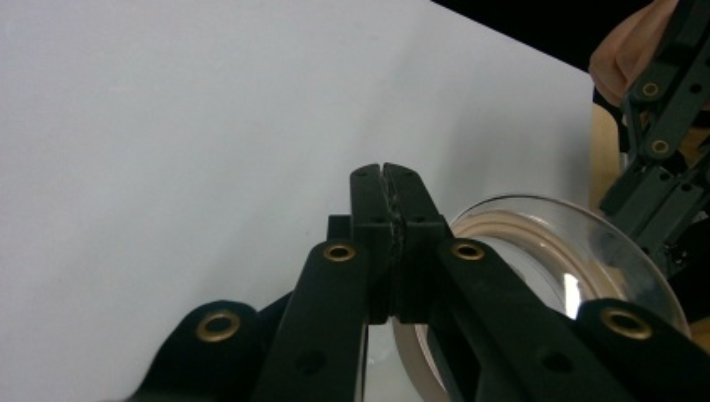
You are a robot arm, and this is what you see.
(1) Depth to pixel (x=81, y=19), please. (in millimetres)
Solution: 262
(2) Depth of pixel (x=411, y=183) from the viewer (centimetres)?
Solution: 10.4
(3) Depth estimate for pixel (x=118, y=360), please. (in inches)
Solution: 6.4
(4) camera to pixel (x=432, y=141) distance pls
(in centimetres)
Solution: 28.5
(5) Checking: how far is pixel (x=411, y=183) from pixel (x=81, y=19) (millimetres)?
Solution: 295
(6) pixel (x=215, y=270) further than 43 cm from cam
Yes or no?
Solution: No.
